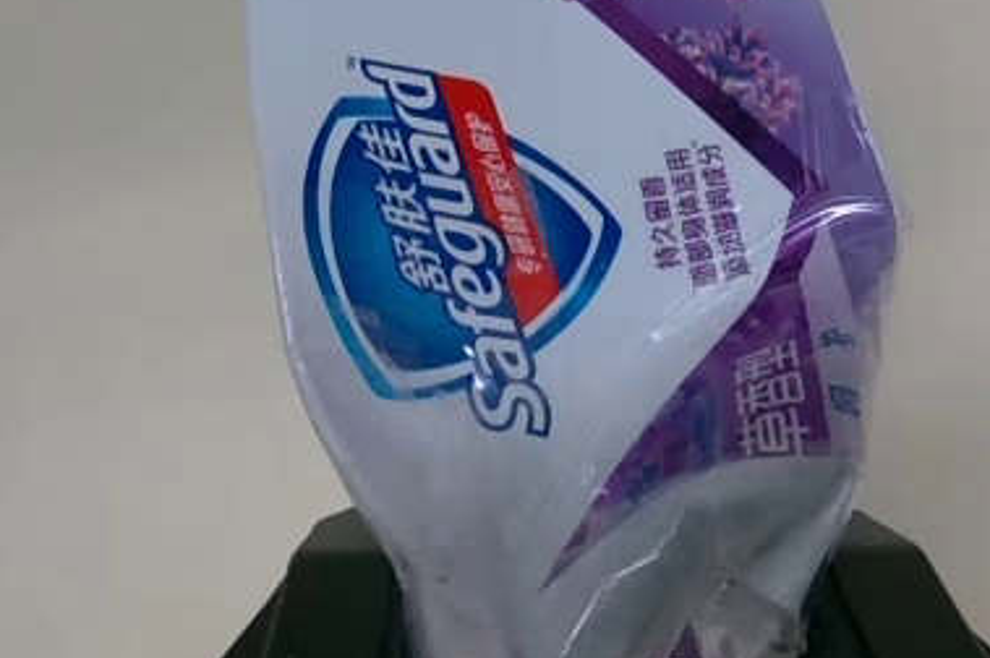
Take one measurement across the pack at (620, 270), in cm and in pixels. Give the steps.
True size ≈ 5.3 cm
Edge pixels: (283, 316), (894, 234)
Apparent size = sqrt((894 - 283)^2 + (316 - 234)^2) = 616 px
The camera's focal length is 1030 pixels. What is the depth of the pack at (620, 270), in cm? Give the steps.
Distance = focal length * true size / apparent size = 1030 * 5.3 / 616 = 8.9 cm
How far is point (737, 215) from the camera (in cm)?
8.5
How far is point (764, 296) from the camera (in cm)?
8.1
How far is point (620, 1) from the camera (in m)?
0.096
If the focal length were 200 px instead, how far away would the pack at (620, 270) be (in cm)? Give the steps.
Distance = focal length * true size / apparent size = 200 * 5.3 / 616 = 1.7 cm
